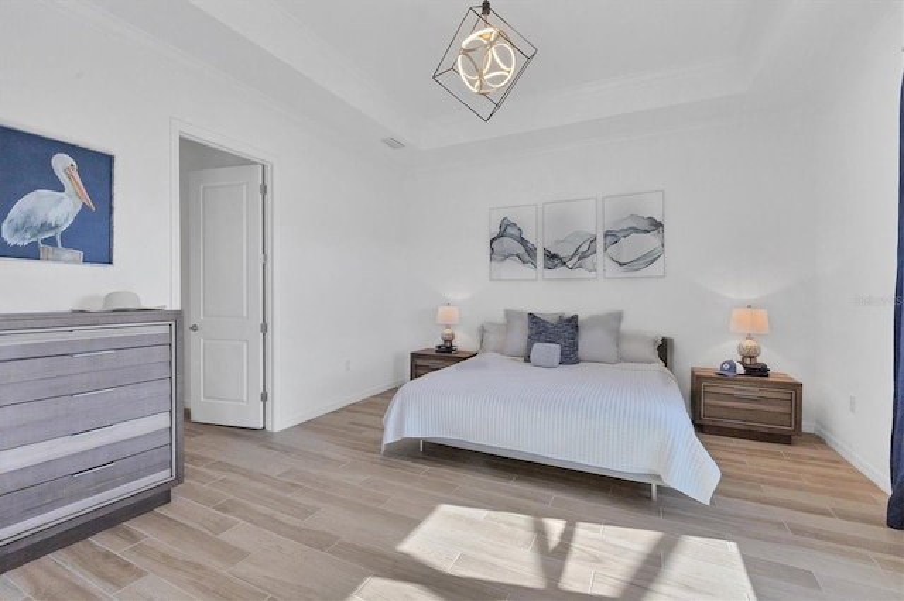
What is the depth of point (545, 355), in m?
3.617
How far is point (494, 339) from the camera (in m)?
4.535
